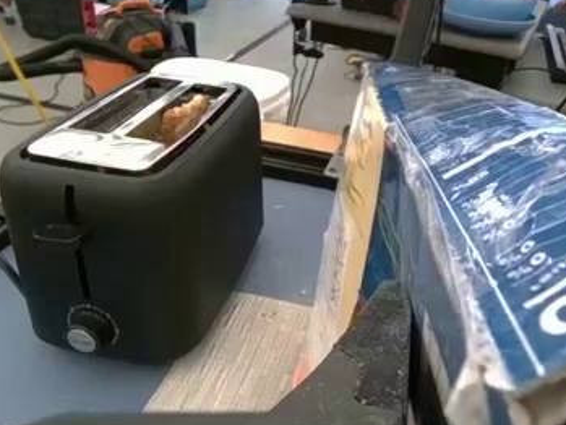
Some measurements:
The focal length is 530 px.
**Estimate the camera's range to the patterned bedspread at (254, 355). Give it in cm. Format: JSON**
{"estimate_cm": null}

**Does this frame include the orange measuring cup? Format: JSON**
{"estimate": false}

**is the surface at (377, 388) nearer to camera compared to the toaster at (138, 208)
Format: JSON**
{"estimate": true}

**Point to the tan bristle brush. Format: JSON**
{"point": null}

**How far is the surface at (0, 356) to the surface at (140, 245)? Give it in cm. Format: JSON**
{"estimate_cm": 18.3}

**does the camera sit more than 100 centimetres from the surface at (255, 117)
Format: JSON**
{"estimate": false}

